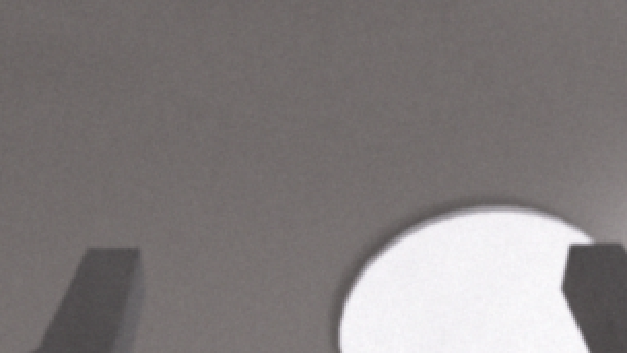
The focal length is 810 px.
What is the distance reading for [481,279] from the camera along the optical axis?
0.891 ft

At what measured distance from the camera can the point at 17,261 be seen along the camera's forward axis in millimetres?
270

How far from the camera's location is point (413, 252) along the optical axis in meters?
0.266

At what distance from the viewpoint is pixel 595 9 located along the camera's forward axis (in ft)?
0.764

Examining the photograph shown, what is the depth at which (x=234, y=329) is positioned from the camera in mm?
285

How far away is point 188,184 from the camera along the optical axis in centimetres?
25.8

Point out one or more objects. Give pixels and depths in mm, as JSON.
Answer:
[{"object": "coaster", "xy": [469, 325], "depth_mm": 281}]

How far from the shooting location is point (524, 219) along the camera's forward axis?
26.1cm
